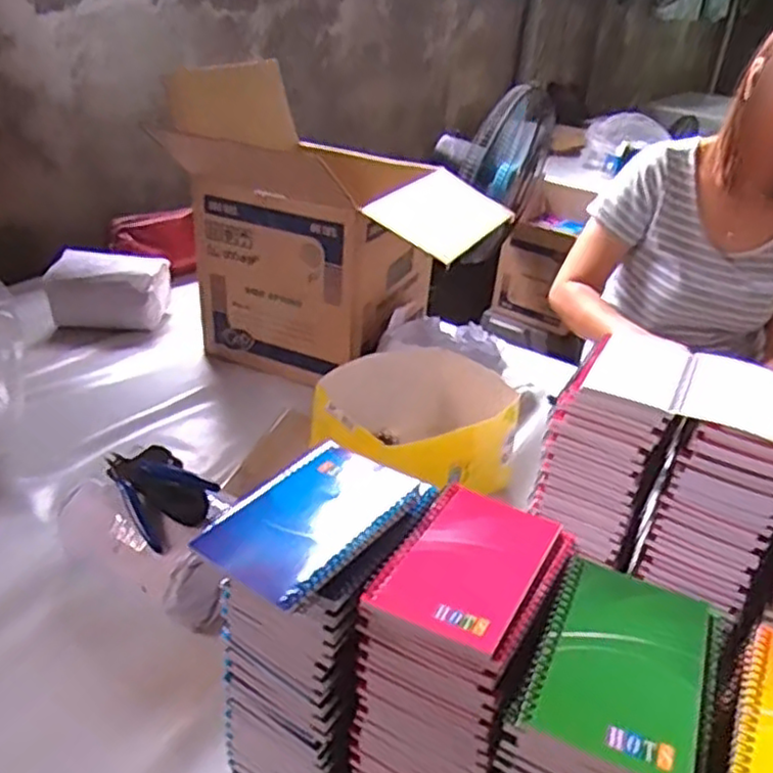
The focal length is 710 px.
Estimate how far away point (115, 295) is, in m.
1.181
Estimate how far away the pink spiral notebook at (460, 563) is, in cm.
44.3
